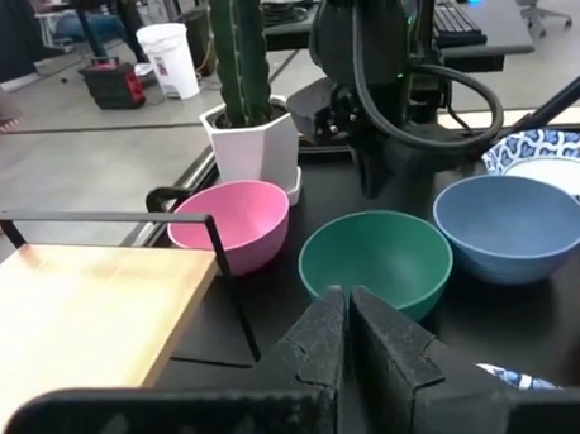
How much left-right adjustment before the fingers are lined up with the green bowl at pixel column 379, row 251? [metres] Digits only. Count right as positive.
0.069

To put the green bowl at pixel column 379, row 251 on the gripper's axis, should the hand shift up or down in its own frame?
down

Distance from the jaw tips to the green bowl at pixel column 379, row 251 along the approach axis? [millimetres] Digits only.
339

